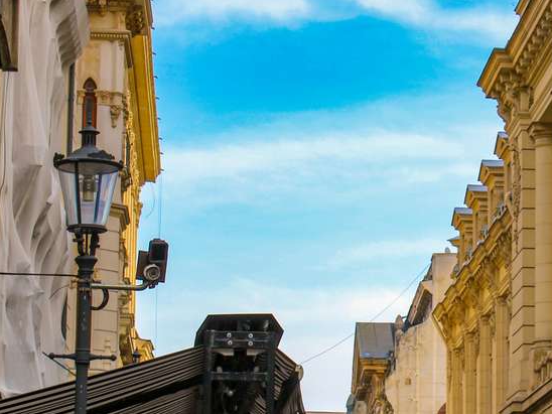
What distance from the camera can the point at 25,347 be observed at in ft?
111

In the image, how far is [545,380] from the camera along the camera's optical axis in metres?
46.8

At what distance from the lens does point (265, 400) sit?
18.8 metres

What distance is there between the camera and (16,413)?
55.1 feet

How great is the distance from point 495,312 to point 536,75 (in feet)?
37.8

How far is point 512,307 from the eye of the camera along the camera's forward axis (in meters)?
51.8

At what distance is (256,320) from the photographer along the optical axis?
718 inches

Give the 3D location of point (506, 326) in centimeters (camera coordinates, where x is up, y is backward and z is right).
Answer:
(-357, -5629, 685)

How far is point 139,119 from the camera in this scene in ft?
243

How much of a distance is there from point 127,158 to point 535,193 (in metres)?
20.6

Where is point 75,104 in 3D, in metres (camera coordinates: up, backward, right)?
(2.82, -53.13, -5.51)

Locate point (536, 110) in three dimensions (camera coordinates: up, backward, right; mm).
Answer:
(2508, -48808, 6717)

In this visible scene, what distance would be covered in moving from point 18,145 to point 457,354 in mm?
36646

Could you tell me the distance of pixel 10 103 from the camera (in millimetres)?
32897

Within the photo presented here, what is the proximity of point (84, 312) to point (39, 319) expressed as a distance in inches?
922

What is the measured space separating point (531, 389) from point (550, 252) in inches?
142

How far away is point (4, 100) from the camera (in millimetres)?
32080
